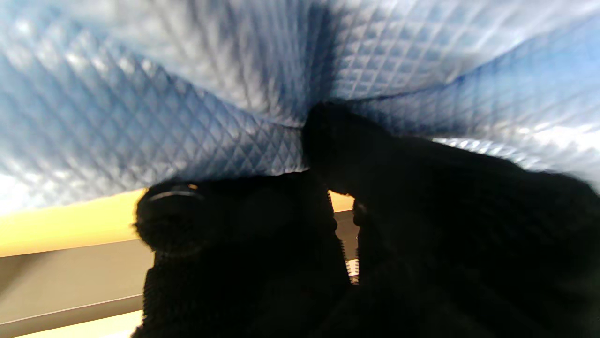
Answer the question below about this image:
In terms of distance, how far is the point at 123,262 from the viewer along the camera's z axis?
502mm

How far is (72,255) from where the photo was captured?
0.49 metres

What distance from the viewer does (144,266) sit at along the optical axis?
50.7 cm

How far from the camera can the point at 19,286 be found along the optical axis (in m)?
0.46

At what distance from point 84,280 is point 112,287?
52mm

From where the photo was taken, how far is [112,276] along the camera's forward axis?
0.49 meters

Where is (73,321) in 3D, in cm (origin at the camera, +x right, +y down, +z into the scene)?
(-41.4, 27.9, 45.5)

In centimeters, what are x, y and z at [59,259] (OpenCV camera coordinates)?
(-46.8, 17.6, 48.4)

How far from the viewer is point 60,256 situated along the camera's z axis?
19.14 inches

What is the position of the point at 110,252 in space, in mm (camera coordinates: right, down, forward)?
(-380, 167, 502)

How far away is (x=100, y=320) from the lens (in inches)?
17.99

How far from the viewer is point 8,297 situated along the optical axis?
17.84 inches

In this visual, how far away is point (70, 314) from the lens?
45.9 cm
